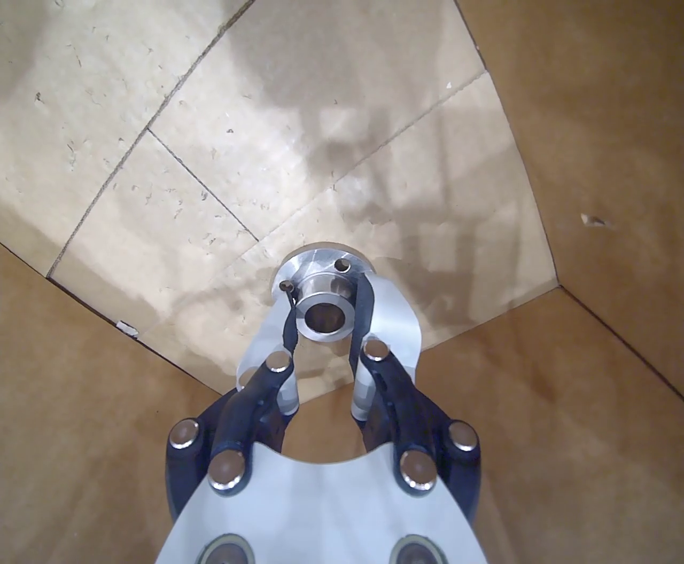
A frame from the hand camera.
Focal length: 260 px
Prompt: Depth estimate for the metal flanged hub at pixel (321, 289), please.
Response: 11.8 centimeters.

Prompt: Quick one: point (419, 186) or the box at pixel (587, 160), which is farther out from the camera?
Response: Point (419, 186).

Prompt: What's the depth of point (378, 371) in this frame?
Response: 8.0 centimeters.

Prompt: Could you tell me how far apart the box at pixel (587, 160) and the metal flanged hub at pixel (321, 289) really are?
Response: 10.0 centimeters.

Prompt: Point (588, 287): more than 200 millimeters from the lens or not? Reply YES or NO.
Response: NO.

